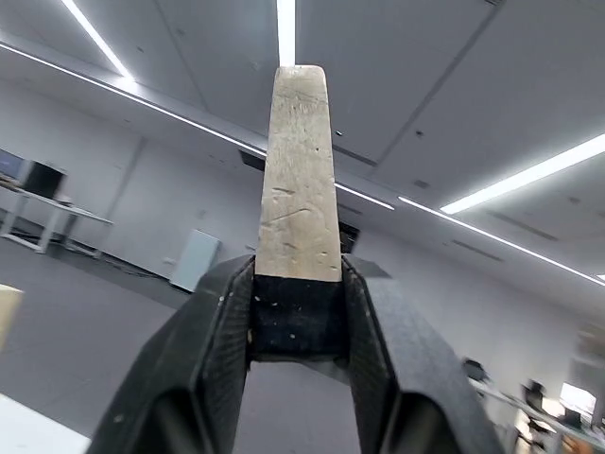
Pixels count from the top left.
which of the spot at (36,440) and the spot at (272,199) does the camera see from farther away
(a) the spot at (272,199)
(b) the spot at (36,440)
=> (b)
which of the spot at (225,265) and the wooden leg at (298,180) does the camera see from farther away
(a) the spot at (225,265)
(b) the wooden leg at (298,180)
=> (b)
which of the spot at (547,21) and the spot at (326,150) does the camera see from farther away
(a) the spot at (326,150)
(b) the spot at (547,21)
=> (b)
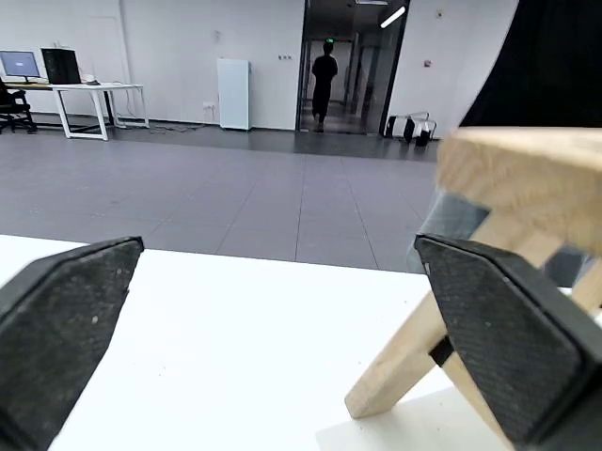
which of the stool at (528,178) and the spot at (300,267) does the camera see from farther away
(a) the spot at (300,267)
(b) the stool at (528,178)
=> (a)
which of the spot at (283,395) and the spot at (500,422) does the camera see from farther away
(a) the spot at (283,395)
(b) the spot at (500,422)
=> (a)
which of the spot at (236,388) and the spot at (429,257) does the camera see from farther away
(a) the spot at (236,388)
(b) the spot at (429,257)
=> (a)
